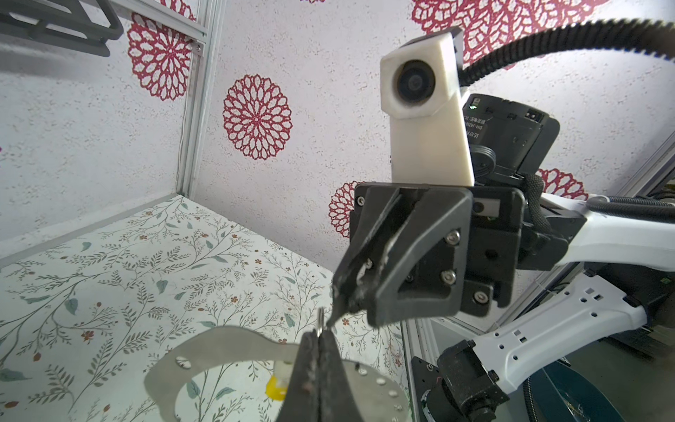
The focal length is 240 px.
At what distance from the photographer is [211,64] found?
0.635 meters

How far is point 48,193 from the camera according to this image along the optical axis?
0.438 metres

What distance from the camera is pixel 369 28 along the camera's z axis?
0.536 m

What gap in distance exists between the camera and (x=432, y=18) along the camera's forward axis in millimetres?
505

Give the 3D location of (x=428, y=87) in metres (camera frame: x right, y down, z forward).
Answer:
(0.058, -0.059, 0.123)

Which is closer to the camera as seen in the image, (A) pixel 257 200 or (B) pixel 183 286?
(B) pixel 183 286

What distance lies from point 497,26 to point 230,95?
2.094 ft

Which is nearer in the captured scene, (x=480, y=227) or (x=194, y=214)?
(x=480, y=227)

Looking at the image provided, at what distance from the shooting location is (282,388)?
0.346 m

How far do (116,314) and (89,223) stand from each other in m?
0.255

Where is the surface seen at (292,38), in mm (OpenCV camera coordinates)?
(-60, -390, 578)

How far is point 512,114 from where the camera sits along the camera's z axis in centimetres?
16.9

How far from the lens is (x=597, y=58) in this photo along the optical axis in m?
0.467

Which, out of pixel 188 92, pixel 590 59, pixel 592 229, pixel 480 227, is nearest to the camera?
pixel 480 227

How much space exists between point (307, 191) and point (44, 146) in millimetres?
527

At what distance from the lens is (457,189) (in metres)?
0.128

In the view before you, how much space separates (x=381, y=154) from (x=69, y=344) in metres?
0.661

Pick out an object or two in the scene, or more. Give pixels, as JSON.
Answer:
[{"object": "small metal ring", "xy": [321, 321]}]
